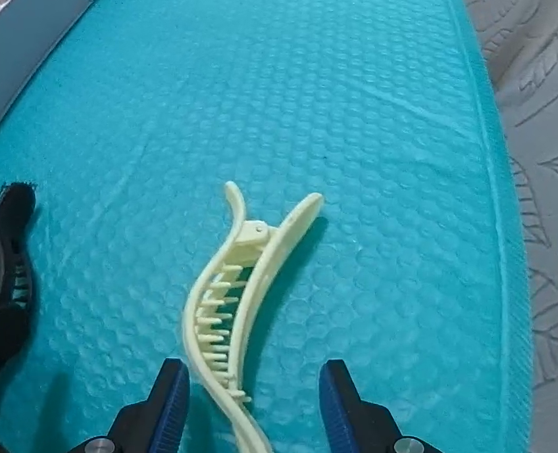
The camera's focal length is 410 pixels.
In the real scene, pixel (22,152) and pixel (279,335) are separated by 175 millimetres, point to point.
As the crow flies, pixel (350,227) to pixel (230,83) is 99 millimetres.
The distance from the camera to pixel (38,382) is 129 millimetres.
